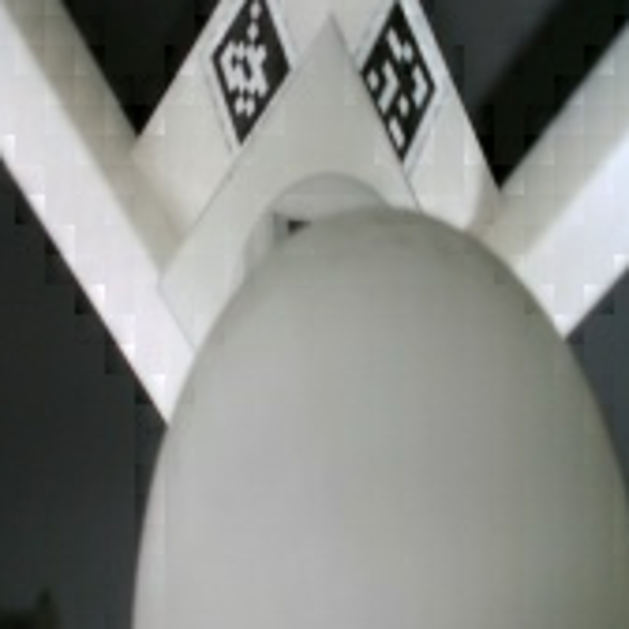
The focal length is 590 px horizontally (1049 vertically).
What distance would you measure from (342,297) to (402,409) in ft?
0.035

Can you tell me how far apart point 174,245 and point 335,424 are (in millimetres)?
134

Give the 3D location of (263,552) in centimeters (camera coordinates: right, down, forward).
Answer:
(-0.6, 1.5, 6.5)

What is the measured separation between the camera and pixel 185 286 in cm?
14.3

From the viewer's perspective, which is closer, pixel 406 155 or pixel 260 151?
pixel 260 151

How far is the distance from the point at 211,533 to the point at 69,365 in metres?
0.173

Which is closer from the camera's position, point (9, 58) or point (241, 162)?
point (241, 162)

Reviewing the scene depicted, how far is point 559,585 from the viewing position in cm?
6.7

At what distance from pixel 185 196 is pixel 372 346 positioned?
0.132 meters

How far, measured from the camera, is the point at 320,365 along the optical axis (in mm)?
69

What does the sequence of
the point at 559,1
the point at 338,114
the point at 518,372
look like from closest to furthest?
the point at 518,372
the point at 338,114
the point at 559,1

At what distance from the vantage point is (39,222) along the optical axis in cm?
20.7

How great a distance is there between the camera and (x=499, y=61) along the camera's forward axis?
19.2 cm

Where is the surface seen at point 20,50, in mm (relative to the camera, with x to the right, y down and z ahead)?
(-81, -41, 161)

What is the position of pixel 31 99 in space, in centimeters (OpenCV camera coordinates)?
(-7.9, -3.4, 16.4)

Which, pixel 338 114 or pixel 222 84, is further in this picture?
pixel 222 84

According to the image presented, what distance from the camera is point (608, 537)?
71 mm

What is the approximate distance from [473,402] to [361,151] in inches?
2.81

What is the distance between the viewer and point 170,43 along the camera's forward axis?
191mm

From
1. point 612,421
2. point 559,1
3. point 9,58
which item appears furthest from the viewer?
point 612,421

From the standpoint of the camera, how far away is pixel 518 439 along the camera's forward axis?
0.069 meters

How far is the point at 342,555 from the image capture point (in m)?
0.064
